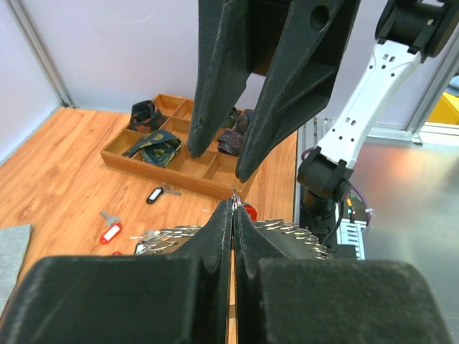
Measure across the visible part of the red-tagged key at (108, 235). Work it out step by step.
True size ≈ 4.9 cm
Edges: (101, 243), (120, 224)
Apparent size = sqrt((120 - 101)^2 + (243 - 224)^2) = 27 px
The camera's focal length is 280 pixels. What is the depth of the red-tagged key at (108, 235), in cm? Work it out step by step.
Depth = focal length * true size / apparent size = 280 * 4.9 / 27 = 50.8 cm
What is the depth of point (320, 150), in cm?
46.6
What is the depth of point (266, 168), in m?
0.660
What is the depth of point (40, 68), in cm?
78.8
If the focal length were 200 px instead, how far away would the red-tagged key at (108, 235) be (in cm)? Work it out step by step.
Depth = focal length * true size / apparent size = 200 * 4.9 / 27 = 36.3 cm
